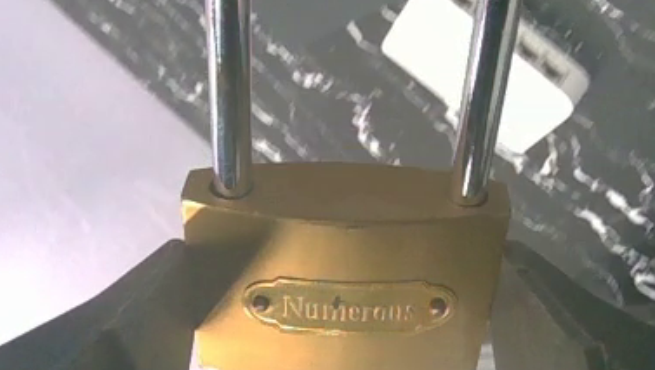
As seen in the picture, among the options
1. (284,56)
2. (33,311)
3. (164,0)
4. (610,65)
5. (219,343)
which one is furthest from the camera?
(33,311)

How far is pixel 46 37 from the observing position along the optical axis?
0.83 meters

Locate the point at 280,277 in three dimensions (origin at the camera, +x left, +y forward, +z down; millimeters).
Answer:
(8, 134, 16)

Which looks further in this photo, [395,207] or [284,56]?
[284,56]

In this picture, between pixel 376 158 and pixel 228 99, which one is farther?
pixel 376 158

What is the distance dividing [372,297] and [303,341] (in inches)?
0.70

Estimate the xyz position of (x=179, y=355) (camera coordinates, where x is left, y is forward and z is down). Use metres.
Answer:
(0.024, 0.127, 0.028)

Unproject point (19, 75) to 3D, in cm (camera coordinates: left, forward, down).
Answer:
(32.7, 81.0, -11.7)

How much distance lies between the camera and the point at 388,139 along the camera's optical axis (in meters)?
0.56

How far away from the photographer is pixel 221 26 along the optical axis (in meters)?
0.12

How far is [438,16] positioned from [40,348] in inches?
13.11

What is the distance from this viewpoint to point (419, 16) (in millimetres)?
401

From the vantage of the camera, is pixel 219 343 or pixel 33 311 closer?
pixel 219 343

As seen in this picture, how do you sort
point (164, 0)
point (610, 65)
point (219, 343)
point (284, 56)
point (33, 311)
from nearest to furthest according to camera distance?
point (219, 343) → point (610, 65) → point (284, 56) → point (164, 0) → point (33, 311)

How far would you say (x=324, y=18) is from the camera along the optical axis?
1.473ft

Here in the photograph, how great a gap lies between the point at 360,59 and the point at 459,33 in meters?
0.12

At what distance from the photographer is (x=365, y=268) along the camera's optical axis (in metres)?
0.13

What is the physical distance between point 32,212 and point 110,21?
0.714 ft

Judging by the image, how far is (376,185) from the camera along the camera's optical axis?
0.13m

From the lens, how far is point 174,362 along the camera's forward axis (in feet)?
0.40

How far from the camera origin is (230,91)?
0.12 metres
